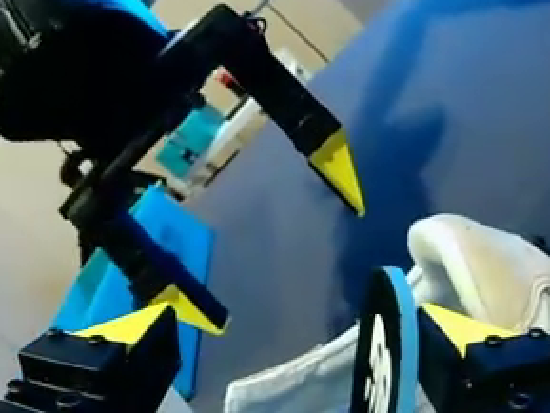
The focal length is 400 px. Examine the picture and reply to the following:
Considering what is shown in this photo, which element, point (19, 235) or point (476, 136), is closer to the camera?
point (476, 136)

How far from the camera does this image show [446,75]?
41.8 cm

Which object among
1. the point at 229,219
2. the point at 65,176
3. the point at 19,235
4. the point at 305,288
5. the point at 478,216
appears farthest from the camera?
the point at 19,235

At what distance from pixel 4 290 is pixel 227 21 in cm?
229.7

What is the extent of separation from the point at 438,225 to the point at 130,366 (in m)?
0.095

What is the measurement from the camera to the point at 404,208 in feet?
1.111

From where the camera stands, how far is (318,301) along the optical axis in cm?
35.3

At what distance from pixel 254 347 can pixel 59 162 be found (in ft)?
8.387

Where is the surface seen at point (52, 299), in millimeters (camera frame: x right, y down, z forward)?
(-1292, 575, 2054)

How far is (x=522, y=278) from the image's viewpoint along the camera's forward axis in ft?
0.334

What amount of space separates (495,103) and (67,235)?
8.365 feet

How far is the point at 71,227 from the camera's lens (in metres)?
2.371

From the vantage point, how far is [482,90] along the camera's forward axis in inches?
13.49

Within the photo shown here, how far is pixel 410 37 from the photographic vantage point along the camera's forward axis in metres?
0.584

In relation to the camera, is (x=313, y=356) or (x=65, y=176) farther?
(x=65, y=176)

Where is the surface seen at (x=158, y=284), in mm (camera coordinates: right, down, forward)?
(-55, 38, 185)

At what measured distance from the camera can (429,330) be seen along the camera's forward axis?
89mm
